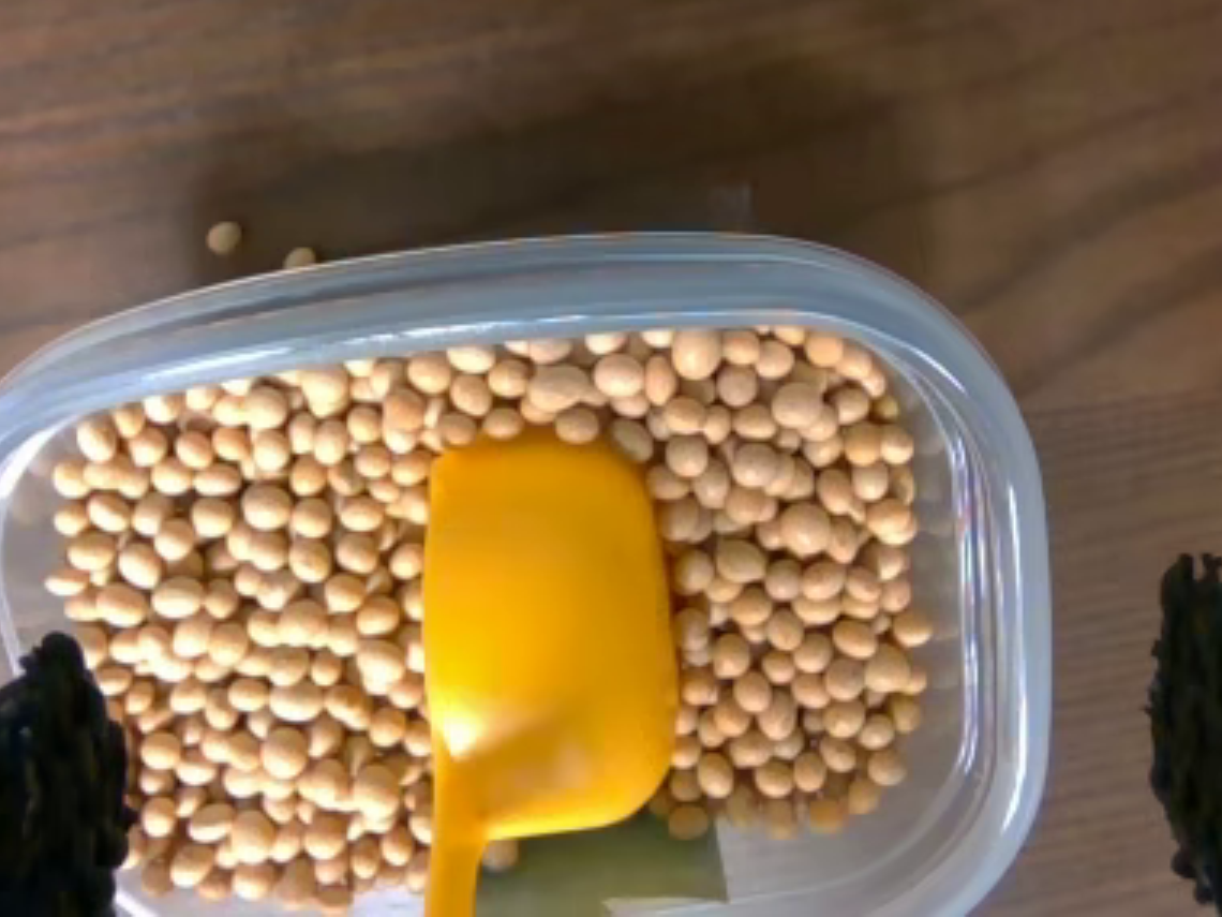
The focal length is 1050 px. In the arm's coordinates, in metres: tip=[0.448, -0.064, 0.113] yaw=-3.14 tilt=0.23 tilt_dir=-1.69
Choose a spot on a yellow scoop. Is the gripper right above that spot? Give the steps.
Yellow scoop: pixel (551, 654)
Where the gripper would land: (584, 484)
Gap right in the image ≈ -0.004 m
Gap up in the image ≈ -0.023 m
Image right, in the arm's axes = (cos(yaw), sin(yaw)) = (cos(-3.14), sin(-3.14)) = (-1.000, -0.002)
Image up, in the arm's axes = (-sin(yaw), cos(yaw)) = (0.002, -1.000)
Move = gap right × image right + gap up × image up = -0.004 × (-1.000, -0.002) + (-0.023) × (0.002, -1.000) = (0.004, 0.023) m
Goal = tip + move = (0.448, -0.064) + (0.004, 0.023) = (0.452, -0.041) m
Length of the move = √(0.004² + 0.023²) = 0.023 m
Lined up (within 0.02 m)? 0.023 ≥ 0.02, so no
